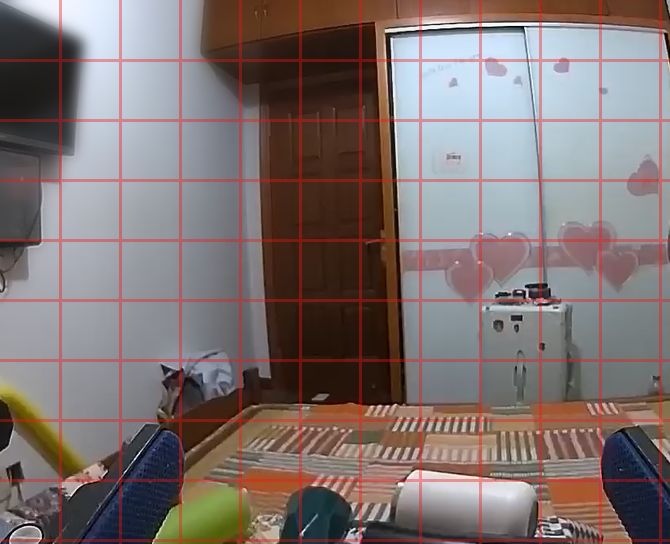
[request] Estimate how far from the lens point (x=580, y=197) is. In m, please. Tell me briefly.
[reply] 2.1 metres from the camera.
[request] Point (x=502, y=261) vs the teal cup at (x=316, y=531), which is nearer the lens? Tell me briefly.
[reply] The teal cup at (x=316, y=531), it seems.
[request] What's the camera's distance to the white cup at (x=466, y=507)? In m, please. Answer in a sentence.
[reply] The white cup at (x=466, y=507) sits about 0.4 metres away.
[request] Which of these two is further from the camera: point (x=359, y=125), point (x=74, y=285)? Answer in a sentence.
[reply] I think point (x=359, y=125).
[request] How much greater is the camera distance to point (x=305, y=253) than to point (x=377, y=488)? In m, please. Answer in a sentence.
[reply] The gap is 2.1 metres.
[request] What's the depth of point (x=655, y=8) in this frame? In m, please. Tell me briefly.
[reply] 1.9 metres from the camera.
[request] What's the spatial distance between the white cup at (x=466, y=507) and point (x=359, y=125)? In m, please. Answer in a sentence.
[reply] I'd say 2.8 metres.
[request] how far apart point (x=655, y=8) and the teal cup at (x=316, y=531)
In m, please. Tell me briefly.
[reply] Roughly 2.8 metres.
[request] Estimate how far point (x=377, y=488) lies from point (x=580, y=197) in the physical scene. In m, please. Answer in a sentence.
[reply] It's about 1.7 metres.
